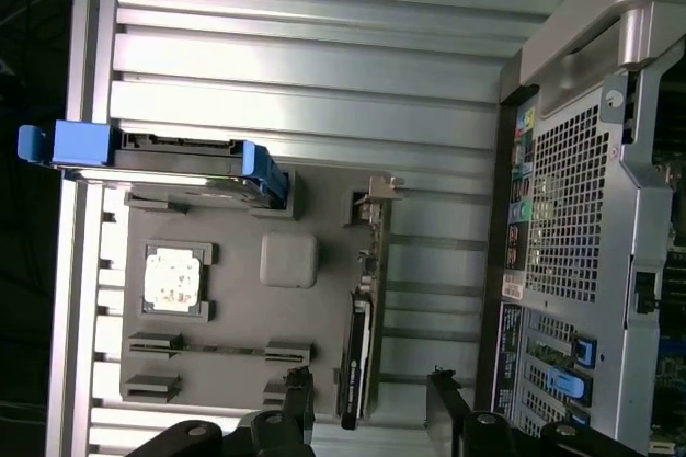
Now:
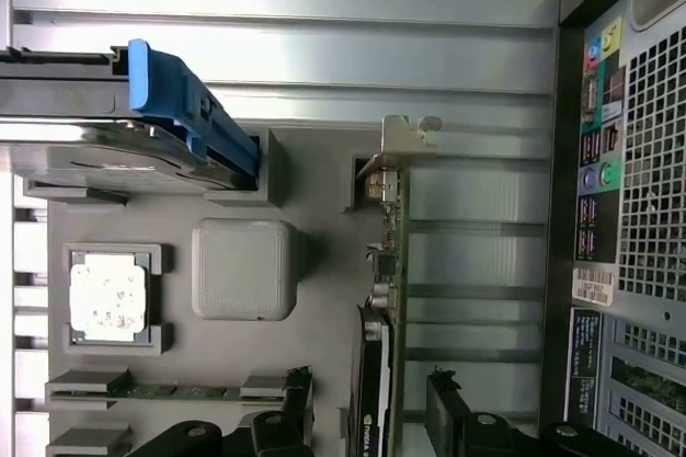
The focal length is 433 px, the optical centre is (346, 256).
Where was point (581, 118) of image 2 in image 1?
[512, 170]
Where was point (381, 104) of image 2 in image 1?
[373, 150]
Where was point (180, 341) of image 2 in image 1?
[220, 314]
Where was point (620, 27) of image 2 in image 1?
[534, 113]
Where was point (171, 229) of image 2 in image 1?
[219, 233]
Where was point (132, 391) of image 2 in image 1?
[186, 347]
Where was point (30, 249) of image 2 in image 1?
[111, 242]
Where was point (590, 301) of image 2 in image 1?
[511, 297]
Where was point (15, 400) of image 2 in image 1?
[94, 352]
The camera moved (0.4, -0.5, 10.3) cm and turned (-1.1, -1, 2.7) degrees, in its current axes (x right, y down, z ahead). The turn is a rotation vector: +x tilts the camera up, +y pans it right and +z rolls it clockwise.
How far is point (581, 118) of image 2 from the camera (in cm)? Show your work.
Same point in image 1: (512, 170)
Lens distortion: small
Without the rotation = (512, 170) rotated by (1.1, 1, -2.7) degrees = (517, 153)
Parallax in x = 517 - 581 = -64 px
Pixels from centre = 517 - 346 = 171 px
Depth = (focal length * move right - pixels from centre * move ahead) / parallax = (433 * 0.4 - 171 * 10.3) / (-64) = (173.2 - 1761.3) / (-64) = -1588.1 / (-64) = 24.8 cm
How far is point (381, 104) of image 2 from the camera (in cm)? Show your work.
Same point in image 1: (373, 150)
Lens distortion: small
Without the rotation = (373, 150) rotated by (1.1, 1, -2.7) degrees = (375, 140)
Parallax in y = 140 - 104 = 36 px
Pixels from centre = 140 - 256 = -116 px
Depth = (focal length * move down - pixels from centre * move ahead) / parallax = (433 * (-0.5) - (-116) * 10.3) / 36 = (-216.5 - (-1194.8)) / 36 = 978.3 / 36 = 27.2 cm
